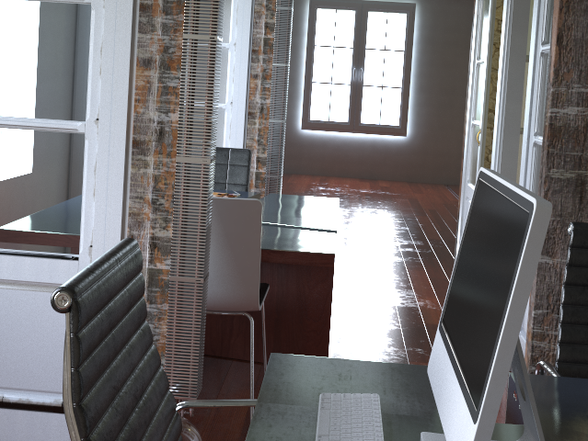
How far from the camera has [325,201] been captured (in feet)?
16.2

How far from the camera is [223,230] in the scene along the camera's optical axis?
3078mm

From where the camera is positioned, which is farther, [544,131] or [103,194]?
[103,194]

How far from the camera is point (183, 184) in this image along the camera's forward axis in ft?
8.72

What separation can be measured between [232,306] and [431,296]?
2579 millimetres

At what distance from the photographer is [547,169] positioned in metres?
2.51

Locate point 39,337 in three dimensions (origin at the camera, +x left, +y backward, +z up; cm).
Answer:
(87, -283, -39)

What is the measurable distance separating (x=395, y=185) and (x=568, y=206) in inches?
365

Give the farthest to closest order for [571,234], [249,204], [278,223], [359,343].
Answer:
[359,343]
[278,223]
[249,204]
[571,234]

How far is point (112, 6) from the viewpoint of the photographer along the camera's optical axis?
8.58ft

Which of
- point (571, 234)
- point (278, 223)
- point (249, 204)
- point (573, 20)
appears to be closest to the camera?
point (571, 234)

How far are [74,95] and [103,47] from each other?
0.64ft

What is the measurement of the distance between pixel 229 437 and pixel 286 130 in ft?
30.7

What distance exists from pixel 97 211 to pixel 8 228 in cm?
32

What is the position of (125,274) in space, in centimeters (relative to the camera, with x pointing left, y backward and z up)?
(31, -153, -10)

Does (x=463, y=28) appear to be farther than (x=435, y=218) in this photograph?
Yes

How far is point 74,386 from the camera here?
49.8 inches

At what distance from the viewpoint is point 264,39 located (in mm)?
5654

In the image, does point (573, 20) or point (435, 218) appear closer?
point (573, 20)

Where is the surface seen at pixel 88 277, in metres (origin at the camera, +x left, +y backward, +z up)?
(0.33, -1.34, -0.09)

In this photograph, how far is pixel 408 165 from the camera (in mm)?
12274

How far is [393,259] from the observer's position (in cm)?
662

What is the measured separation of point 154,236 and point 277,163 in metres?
3.14
